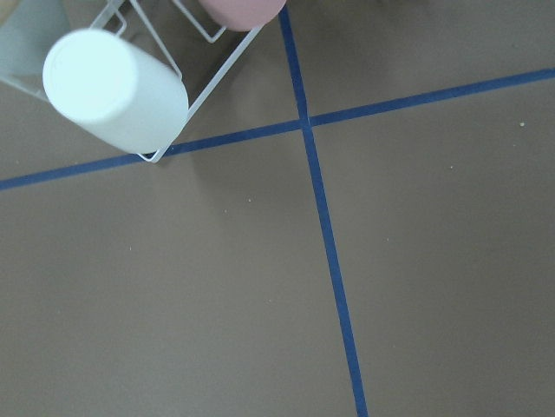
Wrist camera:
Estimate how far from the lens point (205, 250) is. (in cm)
approximately 38.9 centimeters
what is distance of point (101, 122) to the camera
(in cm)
approximately 23.7 centimeters
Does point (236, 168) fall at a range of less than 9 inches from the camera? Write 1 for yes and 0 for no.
0
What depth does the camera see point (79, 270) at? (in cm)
approximately 39.6 centimeters
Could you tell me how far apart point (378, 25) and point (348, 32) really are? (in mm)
approximately 29 millimeters
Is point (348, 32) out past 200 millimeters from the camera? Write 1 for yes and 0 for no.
1
